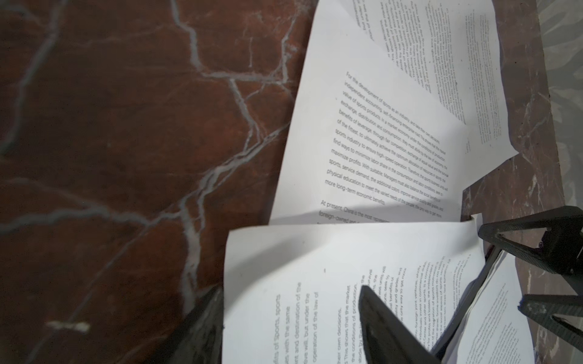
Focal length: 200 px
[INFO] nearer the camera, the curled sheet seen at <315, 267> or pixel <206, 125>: pixel <206, 125>
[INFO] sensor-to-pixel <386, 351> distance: 2.7 inches
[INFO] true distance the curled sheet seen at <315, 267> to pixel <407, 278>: 3.7 inches
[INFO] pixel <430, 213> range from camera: 7.3 inches
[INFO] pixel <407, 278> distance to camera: 6.5 inches
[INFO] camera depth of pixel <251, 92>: 4.2 inches
